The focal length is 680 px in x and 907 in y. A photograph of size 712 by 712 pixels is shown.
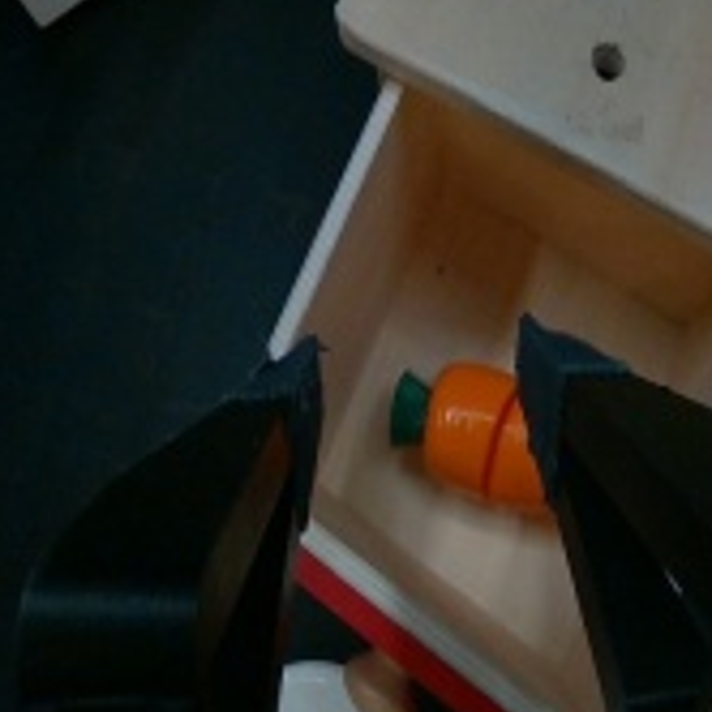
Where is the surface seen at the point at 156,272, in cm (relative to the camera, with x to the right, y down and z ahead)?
(-9.3, -3.0, 31.7)

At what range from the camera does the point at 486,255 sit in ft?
0.926

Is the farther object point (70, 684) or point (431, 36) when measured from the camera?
point (431, 36)

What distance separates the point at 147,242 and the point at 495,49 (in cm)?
19.7

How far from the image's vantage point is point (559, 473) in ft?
0.411

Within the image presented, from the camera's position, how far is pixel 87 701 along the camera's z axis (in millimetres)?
74

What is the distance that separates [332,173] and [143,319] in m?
0.100

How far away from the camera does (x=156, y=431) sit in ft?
0.988

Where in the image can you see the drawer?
(615, 36)

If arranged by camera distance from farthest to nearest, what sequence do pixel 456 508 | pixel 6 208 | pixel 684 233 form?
pixel 6 208 → pixel 456 508 → pixel 684 233

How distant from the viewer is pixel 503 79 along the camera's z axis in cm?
17.9

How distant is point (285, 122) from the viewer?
32.2cm

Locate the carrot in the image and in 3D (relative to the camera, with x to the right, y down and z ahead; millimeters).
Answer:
[486,426], at (45, 18, 234)

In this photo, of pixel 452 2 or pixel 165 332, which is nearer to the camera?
pixel 452 2

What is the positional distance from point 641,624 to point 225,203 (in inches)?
9.89

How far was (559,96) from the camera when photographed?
0.176 meters

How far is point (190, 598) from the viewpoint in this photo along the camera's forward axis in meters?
0.074

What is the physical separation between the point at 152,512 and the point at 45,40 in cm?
33.8

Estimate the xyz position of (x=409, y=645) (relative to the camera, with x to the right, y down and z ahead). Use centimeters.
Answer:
(1.3, 5.2, 16.7)
